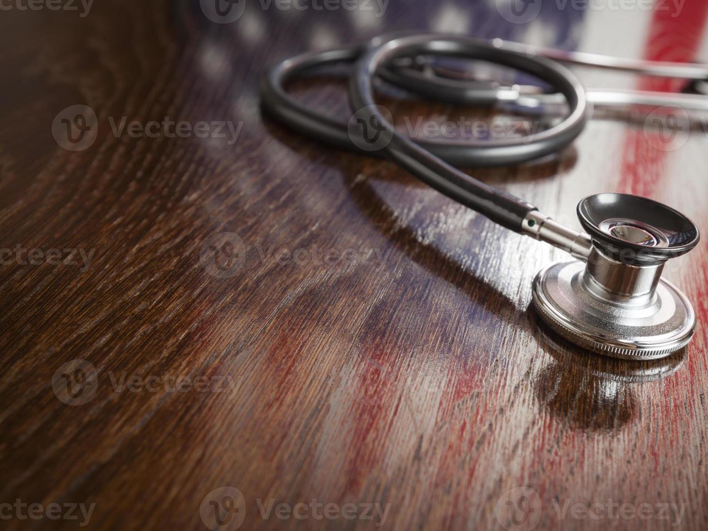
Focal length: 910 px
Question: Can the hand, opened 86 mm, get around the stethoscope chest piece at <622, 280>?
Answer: Yes

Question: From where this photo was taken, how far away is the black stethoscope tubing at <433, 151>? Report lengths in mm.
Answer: Its depth is about 327 mm.

